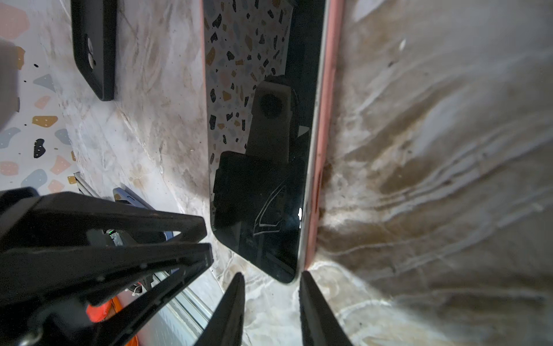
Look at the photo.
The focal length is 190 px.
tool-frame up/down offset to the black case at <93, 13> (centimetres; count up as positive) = 13
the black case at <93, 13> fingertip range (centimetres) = 29
